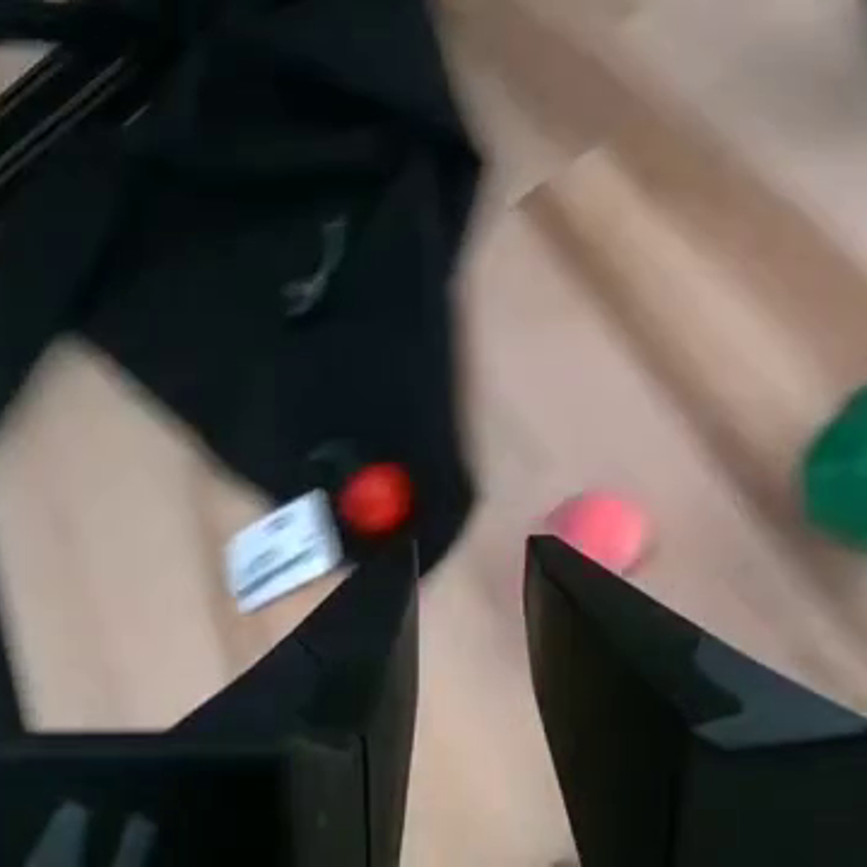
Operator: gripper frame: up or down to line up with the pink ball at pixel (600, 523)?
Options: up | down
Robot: down
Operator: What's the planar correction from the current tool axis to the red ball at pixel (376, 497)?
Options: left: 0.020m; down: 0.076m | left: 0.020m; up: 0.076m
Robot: left: 0.020m; down: 0.076m
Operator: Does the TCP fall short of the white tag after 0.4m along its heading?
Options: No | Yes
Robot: No
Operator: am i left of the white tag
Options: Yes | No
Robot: No
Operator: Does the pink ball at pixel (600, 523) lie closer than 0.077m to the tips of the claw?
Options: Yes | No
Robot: No
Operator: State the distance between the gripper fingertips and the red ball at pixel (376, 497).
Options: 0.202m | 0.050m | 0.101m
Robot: 0.202m
